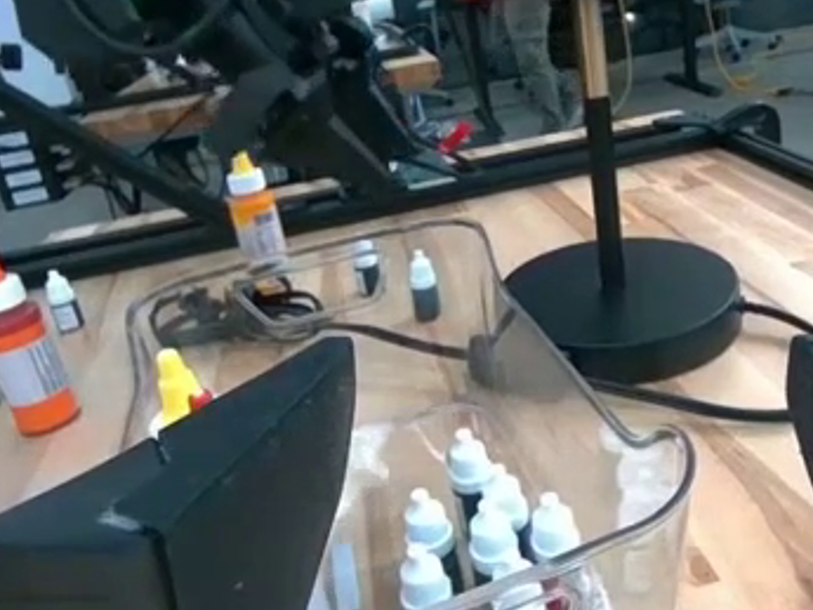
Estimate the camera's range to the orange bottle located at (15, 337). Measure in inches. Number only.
17.3
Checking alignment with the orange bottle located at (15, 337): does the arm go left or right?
left
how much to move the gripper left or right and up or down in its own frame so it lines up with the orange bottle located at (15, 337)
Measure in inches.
left by 11.9 and down by 5.6
